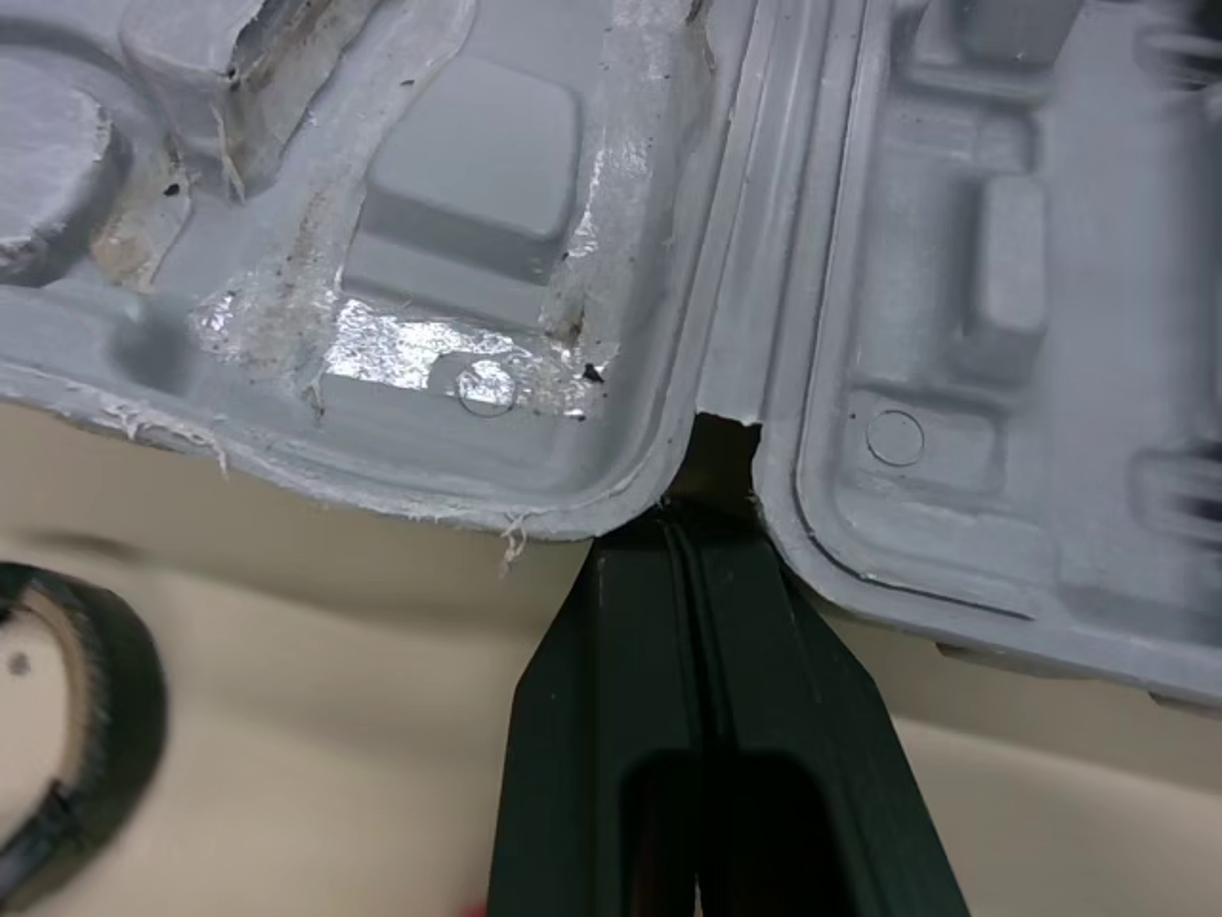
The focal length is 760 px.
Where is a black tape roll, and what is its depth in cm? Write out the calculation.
Position in the image: (117, 682)
Endpoints: (83, 583), (83, 864)
Span in the image = 864 - 583 = 281 px
True span ≈ 3.7 cm
Depth = focal length · true span / span in the image = 760 · 3.7 / 281 = 10.0 cm
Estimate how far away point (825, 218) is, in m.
0.096
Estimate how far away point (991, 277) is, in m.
0.095
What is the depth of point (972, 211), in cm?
10.4
